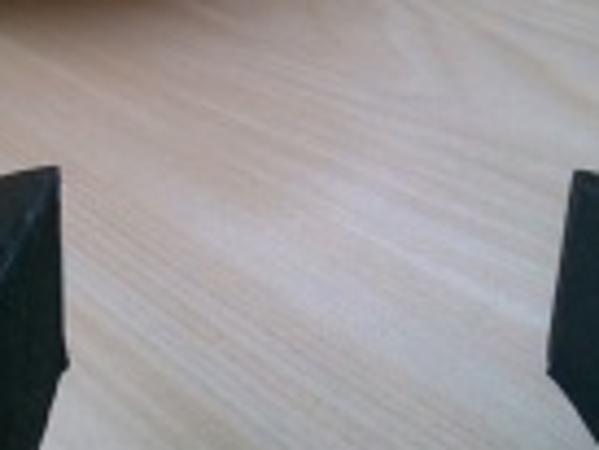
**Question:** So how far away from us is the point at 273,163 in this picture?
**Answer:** 22.9 centimetres

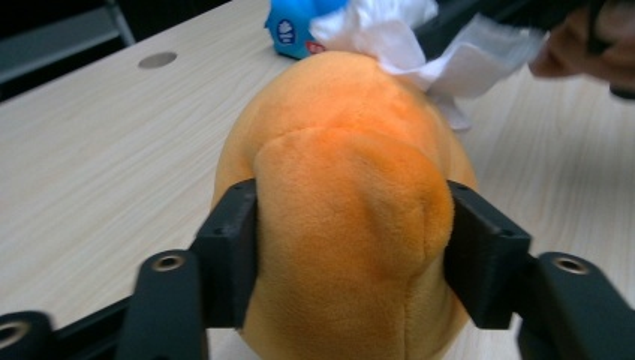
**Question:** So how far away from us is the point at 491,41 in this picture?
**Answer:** 10.7 centimetres

